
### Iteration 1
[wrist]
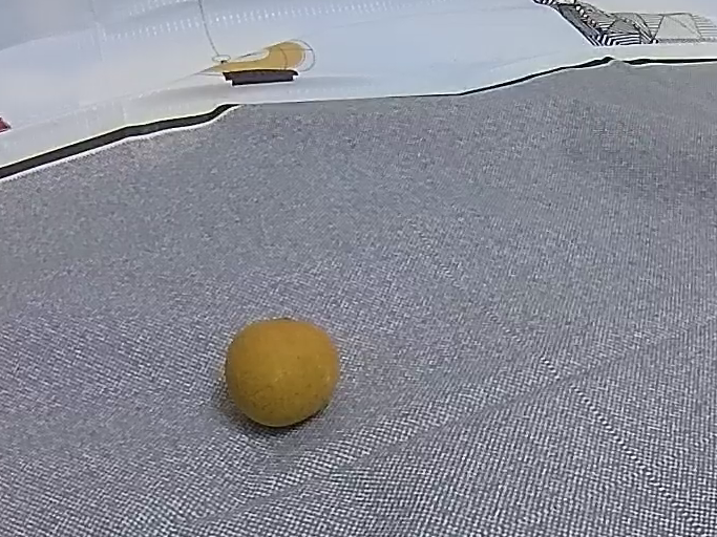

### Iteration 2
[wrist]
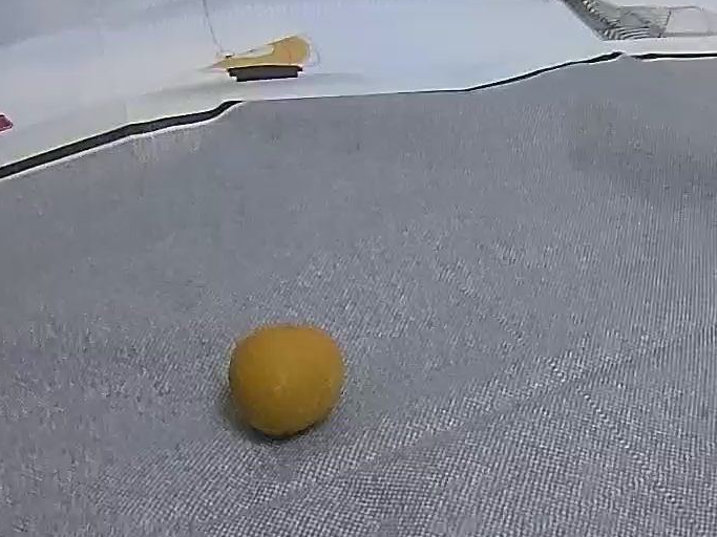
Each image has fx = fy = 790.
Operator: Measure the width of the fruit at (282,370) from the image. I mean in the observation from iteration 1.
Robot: roughly 28 millimeters
